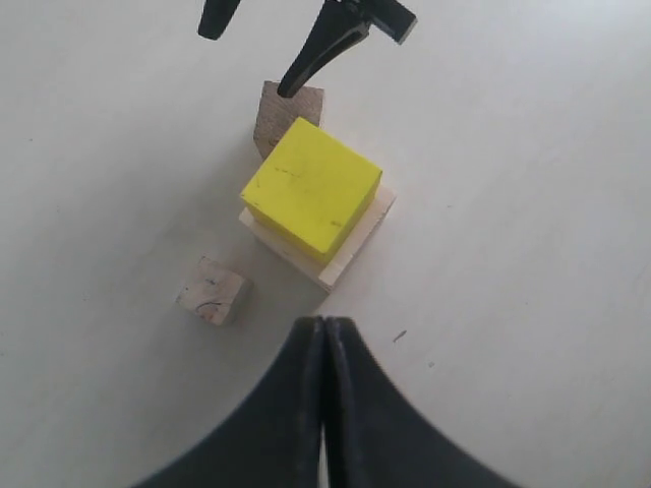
**camera to the surface at <643, 100> distance pls**
44.1 centimeters

**Estimate the real-world distance between the surface at <475, 220> and the surface at <99, 189>.**
31.9 centimeters

**What's the distance to the surface at <66, 187> from the camera position?**
42.9 centimeters

**From the camera, how far is the surface at <387, 275>?**
41.2 centimeters

**I'd like the distance from the camera to the surface at <99, 189>.**
42.9 centimeters

**how far away is the surface at <475, 220> from the camera in this shot**
42.1 centimeters

**What's the as-the-crow-flies distance from the surface at <414, 375> to the surface at <66, 187>?**
32.8 centimeters

**Need depth of the surface at <414, 375> from the camera.**
39.6 centimeters

